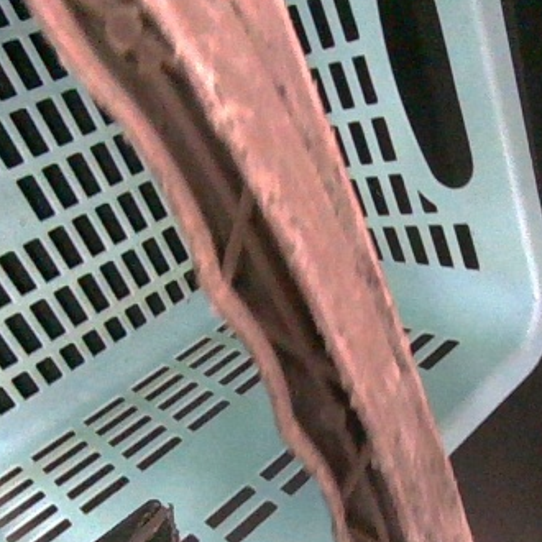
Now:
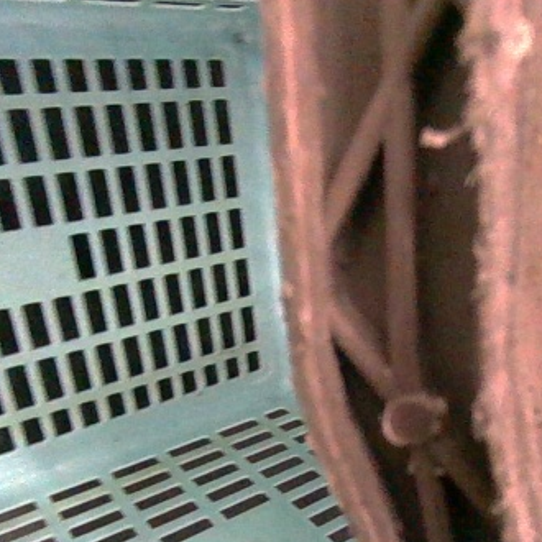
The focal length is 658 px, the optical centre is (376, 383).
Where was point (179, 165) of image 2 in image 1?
hidden
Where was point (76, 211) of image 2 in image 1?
[14, 155]
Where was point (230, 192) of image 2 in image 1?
hidden
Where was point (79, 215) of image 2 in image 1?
[18, 160]
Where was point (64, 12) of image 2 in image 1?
out of view
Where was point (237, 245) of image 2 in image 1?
hidden
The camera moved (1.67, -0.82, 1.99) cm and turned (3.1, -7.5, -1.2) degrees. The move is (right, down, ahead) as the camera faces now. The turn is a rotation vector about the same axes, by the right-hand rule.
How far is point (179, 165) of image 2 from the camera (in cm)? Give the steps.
Same point in image 1: hidden, so can't triangulate
Depth by eye ≈ 32.5 cm
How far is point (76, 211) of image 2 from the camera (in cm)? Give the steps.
Same point in image 1: (14, 155)
Lens distortion: small
Corrected for the turn = (14, 155) rotated by (-3.1, 7.5, 1.2) degrees = (128, 200)
Disparity in x = 128 - 76 = 52 px
Pixels from centre = 128 - 376 = -248 px
Depth = (focal length · move right - pixels from centre · move ahead) / disparity = (658 · 1.67 - (-248) · 1.99) / 52 = (1098.86 - (-493.52)) / 52 = 1592.38 / 52 = 30.6 cm
